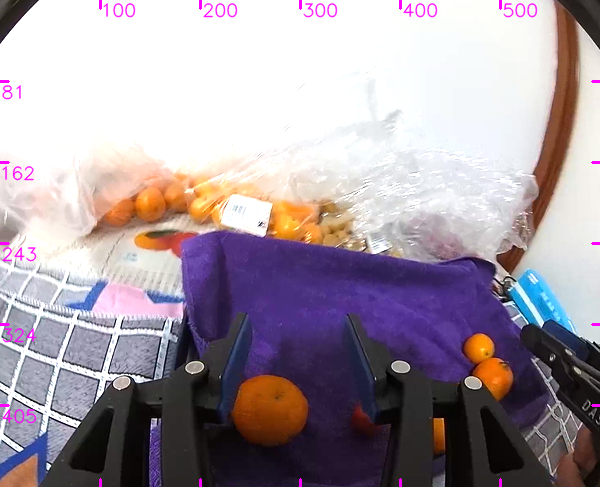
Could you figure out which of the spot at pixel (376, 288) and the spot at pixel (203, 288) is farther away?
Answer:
The spot at pixel (376, 288)
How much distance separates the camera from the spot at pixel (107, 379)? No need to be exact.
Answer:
11 cm
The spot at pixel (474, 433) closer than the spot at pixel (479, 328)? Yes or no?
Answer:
Yes
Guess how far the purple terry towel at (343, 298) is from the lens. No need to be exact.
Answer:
23 cm
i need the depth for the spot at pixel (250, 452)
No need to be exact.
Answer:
10 cm
